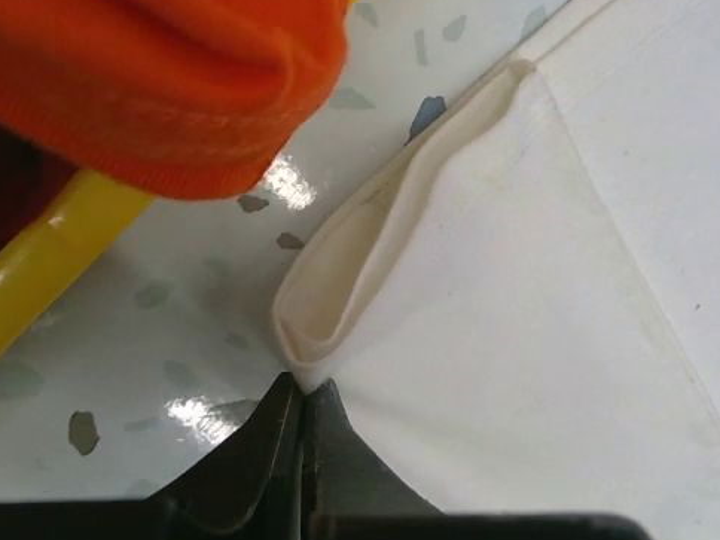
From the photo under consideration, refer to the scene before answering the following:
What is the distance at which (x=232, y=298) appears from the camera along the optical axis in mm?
172

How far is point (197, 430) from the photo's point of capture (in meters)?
0.175

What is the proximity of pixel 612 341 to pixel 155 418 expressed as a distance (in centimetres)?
16.8

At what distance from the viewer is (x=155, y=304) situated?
0.541 feet

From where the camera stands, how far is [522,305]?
20.7 cm

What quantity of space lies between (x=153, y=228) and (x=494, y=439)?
14.1cm

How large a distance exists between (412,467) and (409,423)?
1.8 centimetres

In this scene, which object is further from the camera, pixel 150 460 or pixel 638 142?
pixel 638 142

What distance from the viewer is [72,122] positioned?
6.9cm

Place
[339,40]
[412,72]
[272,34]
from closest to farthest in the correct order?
[272,34], [339,40], [412,72]

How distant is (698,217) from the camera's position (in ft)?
0.751

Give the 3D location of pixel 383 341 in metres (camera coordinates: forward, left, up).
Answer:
(0.192, -0.007, -0.024)

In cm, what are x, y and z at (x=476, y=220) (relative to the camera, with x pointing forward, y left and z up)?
(19.5, -3.9, 1.6)

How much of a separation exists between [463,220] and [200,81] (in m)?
0.137

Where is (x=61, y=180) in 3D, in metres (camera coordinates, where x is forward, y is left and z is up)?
(0.094, 0.049, 0.015)

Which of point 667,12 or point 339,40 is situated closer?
point 339,40

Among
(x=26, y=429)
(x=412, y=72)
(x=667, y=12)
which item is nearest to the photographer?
(x=26, y=429)

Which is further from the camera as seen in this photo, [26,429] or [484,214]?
[484,214]

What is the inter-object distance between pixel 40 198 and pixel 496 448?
17.7 cm

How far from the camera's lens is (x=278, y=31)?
0.234 ft

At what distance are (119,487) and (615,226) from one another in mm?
190

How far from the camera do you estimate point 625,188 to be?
0.214m

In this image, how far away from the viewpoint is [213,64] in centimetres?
6.7
